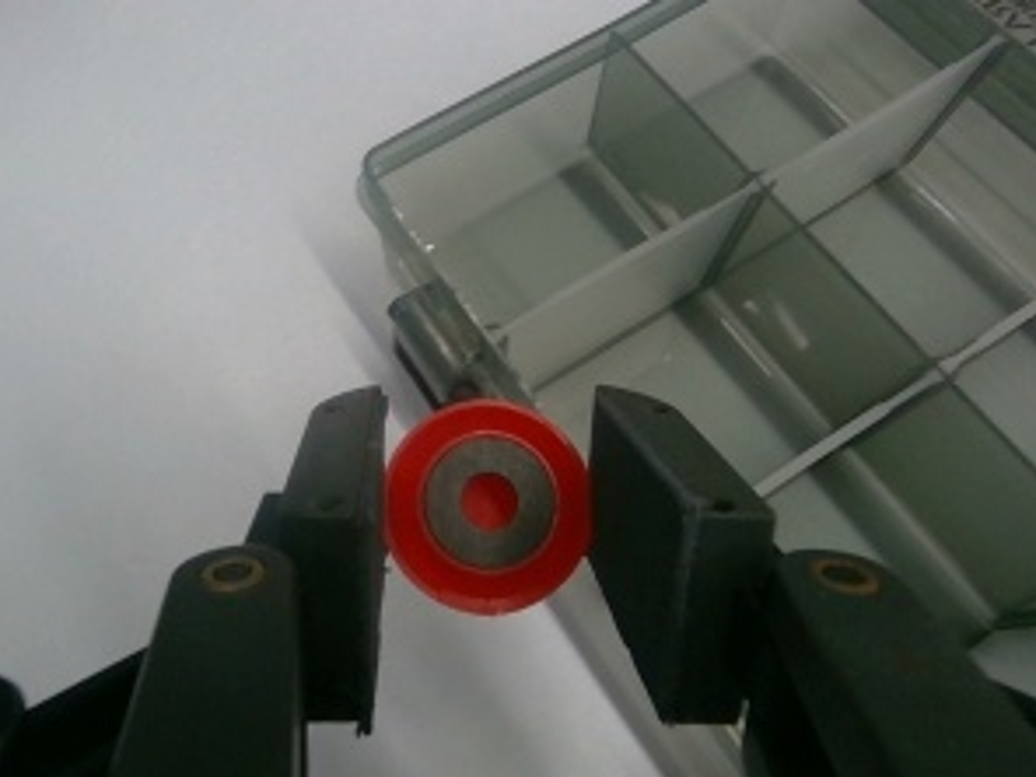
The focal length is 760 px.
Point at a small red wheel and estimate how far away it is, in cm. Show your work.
Pixel: (488, 481)
Opposite edges: (488, 400), (488, 614)
Size in the image = 614 − 400 = 214 px
Real size ≈ 2.5 cm
Depth = focal length × real size ÷ size in the image = 760 × 2.5 ÷ 214 = 8.9 cm
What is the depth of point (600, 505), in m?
0.091
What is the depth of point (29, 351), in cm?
19.1
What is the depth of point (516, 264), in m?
0.191
